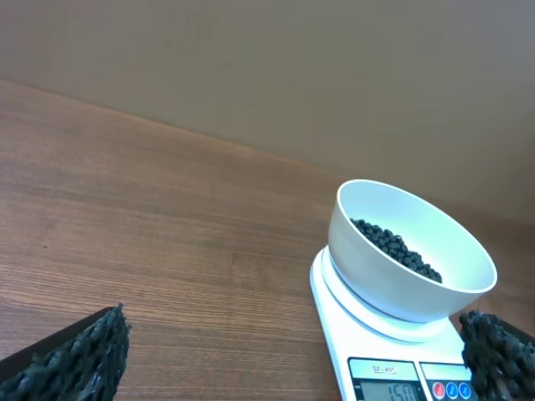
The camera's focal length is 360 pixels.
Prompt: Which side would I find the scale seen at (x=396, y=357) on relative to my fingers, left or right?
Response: right

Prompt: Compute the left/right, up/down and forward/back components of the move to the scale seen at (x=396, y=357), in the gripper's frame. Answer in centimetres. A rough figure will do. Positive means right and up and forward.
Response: (8, -18, 15)

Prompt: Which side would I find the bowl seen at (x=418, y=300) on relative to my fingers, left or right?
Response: right

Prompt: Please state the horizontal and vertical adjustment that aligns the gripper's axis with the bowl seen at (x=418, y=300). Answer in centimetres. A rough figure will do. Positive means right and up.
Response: (9, -12)

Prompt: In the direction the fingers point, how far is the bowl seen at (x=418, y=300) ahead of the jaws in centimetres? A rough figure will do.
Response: 15

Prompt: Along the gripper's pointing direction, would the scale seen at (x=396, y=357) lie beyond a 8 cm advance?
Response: yes

